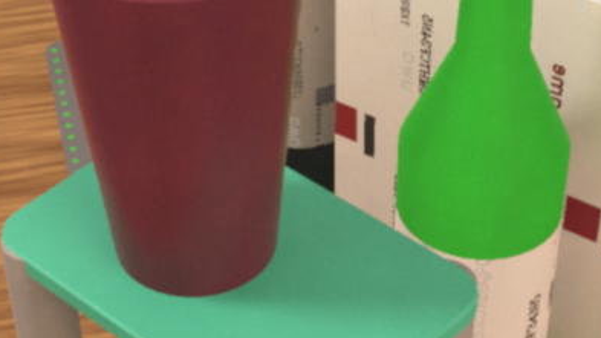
**Between pixel (283,248) and the bottle at (491,179), how far is it?**
About 198 millimetres.

**Between the cup at (182,60) and pixel (113,46), how far is it?**
About 18 millimetres.

**Between pixel (31,257) and pixel (162,243), how far is it?**
About 53 millimetres.

**Between pixel (323,230) and pixel (575,176), how far is it?**
About 288 millimetres.

**Is it the case that the bottle at (491,179) lies farther from the camera than the cup at (182,60)? (yes/no)**
Yes.

**From this vantage point, how far off is pixel (26,187)?**
Roughly 976 millimetres from the viewpoint.

**Does pixel (575,176) sit beyond the 370 millimetres mark from the camera? (yes/no)**
Yes.

